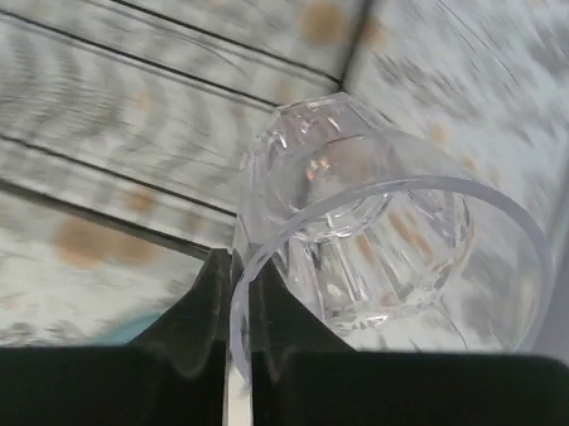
Judge whether the spot at pixel x=384, y=115 lies more than 1000 millimeters away from the camera. (Y/N)
Answer:
N
Judge whether the spot at pixel x=459, y=100 lies more than 700 millimeters away from the camera. (Y/N)
Answer:
N
Judge whether the spot at pixel x=216, y=158 lies more than 200 millimeters away from the camera. (Y/N)
Answer:
Y
Judge whether the spot at pixel x=160, y=146 lies more than 780 millimeters away from the camera. (Y/N)
Answer:
N
Judge whether the spot at pixel x=355, y=64 lies more than 270 millimeters away from the camera. (Y/N)
Answer:
Y
